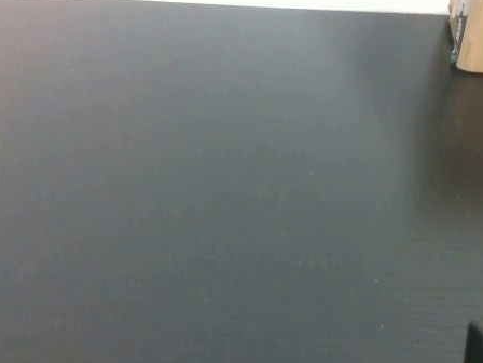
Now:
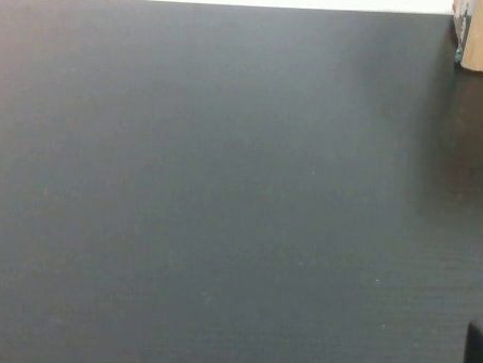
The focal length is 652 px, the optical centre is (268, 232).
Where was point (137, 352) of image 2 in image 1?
[138, 354]
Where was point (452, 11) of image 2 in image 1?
[448, 11]
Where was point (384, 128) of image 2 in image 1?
[382, 128]
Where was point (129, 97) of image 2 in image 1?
[127, 98]
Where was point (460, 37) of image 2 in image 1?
[456, 38]
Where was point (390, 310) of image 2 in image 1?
[390, 311]
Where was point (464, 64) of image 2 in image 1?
[459, 65]
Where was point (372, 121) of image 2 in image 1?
[370, 122]
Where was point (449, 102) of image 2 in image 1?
[446, 102]
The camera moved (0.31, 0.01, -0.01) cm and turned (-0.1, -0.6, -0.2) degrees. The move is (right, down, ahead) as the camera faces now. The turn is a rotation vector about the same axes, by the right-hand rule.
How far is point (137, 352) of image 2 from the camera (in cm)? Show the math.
In image 1: (138, 354)
Lens distortion: small
Corrected for the turn = (138, 354) rotated by (0.1, 0.6, 0.2) degrees = (145, 352)
Parallax in x = 145 - 137 = 8 px, too small to triangulate
Estimated depth ≈ 29.1 cm
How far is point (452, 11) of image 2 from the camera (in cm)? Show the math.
In image 1: (448, 11)
Lens distortion: small
Corrected for the turn = (448, 11) rotated by (0.1, 0.6, 0.2) degrees = (456, 10)
Parallax in x = 456 - 452 = 4 px, too small to triangulate
Estimated depth ≈ 58.1 cm
